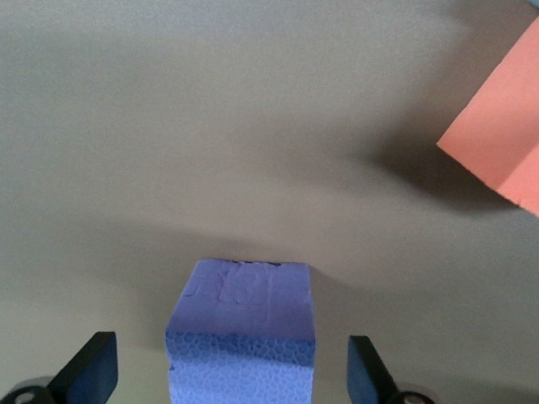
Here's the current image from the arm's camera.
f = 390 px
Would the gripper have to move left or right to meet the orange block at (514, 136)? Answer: right
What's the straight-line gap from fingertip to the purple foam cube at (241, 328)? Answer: 1.6 centimetres
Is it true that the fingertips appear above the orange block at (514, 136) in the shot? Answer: no
